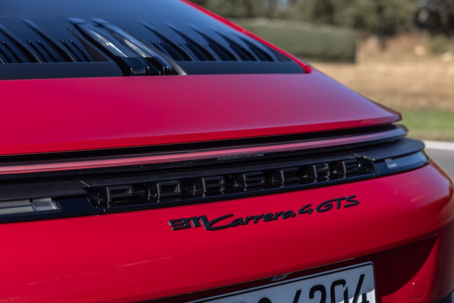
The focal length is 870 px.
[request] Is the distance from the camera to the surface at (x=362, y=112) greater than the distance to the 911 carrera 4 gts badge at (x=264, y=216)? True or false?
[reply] true
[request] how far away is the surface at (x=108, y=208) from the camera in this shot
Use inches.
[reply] about 60.0 inches
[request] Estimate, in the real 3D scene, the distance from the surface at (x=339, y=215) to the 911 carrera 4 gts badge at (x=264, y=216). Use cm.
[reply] about 16.0 centimeters
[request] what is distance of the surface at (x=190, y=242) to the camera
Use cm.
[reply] about 152.6 centimeters
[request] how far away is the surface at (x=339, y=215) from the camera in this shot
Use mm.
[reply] about 1660 millimeters
